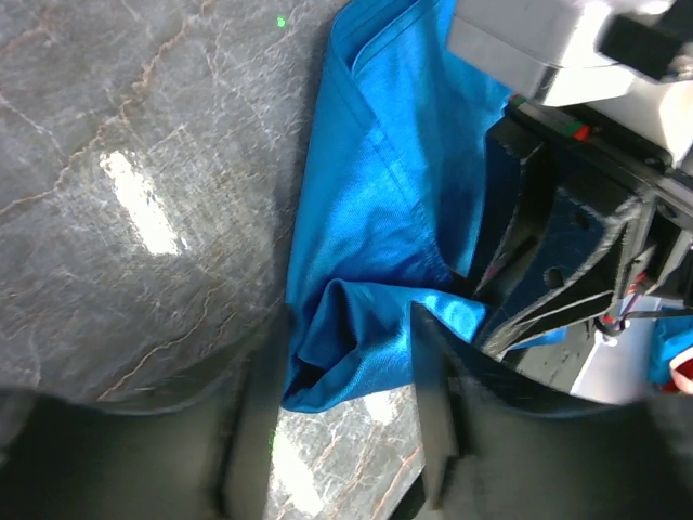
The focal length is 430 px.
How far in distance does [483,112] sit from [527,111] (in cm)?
7.1

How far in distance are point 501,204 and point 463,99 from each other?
0.065 m

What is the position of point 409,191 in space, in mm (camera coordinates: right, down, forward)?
(24, -29, 178)

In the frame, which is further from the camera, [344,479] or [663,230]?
[344,479]

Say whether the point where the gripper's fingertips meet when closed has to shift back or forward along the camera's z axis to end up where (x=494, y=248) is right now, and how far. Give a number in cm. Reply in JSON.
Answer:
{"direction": "forward", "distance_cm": 3.8}

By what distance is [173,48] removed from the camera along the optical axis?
11.4cm

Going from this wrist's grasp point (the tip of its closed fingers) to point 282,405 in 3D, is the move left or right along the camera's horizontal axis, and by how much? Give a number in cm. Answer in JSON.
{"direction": "left", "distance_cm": 2.4}

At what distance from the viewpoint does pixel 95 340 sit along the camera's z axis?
11.1cm

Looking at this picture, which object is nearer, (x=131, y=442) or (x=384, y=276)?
(x=131, y=442)

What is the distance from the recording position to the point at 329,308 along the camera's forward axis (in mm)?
158

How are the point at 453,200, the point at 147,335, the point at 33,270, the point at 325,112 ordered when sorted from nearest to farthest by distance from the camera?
the point at 33,270 → the point at 147,335 → the point at 325,112 → the point at 453,200

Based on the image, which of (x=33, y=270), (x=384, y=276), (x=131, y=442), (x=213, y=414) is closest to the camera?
(x=131, y=442)

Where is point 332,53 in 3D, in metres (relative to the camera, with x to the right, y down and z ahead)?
(-0.007, -0.071, 0.144)

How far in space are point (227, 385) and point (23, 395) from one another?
48 mm

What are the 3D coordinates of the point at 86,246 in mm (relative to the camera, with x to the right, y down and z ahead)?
(-67, -4, 106)

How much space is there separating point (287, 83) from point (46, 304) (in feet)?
0.314

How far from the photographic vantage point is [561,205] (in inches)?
5.57

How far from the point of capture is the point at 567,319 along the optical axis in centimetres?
20.7

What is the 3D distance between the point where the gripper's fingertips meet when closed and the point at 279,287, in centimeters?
2.6

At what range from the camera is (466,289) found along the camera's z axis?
210mm

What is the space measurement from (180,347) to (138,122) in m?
0.065

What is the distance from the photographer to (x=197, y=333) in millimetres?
131

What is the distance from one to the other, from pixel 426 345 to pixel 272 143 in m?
0.082

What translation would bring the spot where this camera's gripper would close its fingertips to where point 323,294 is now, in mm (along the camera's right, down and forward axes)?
(-9, -6, 10)

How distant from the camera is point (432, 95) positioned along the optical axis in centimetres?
19.2

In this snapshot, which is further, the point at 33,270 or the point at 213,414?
the point at 33,270

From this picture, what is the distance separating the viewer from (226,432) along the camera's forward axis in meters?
0.075
